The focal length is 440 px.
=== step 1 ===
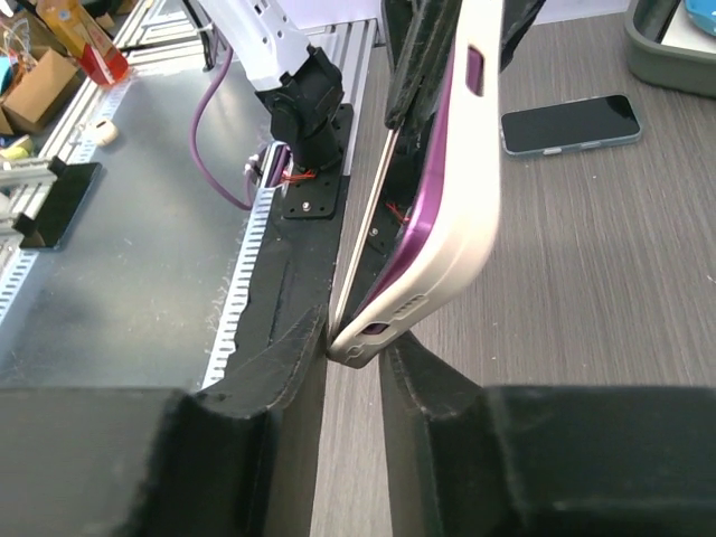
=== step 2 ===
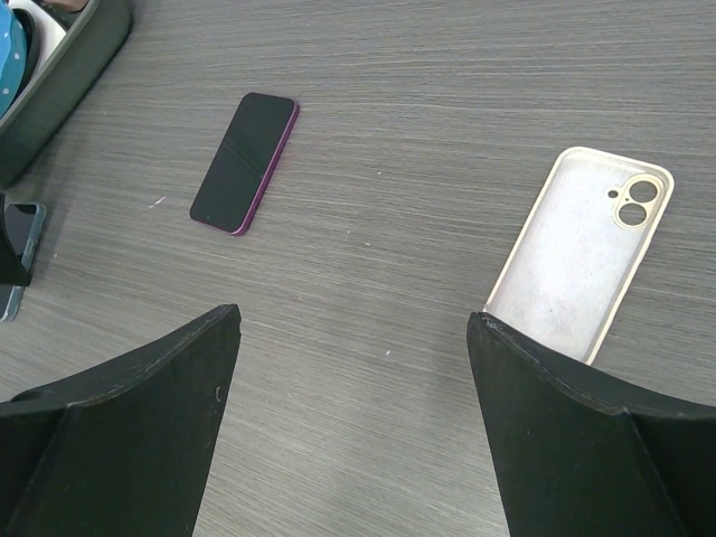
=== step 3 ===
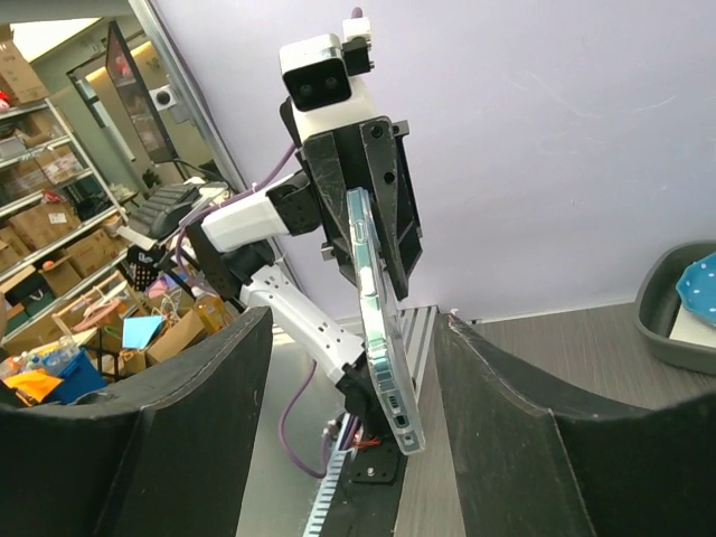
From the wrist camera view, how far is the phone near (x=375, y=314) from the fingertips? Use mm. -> 37mm
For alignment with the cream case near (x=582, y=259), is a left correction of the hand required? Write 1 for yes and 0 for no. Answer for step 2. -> 0
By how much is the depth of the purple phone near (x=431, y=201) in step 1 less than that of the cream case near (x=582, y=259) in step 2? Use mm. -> 217mm
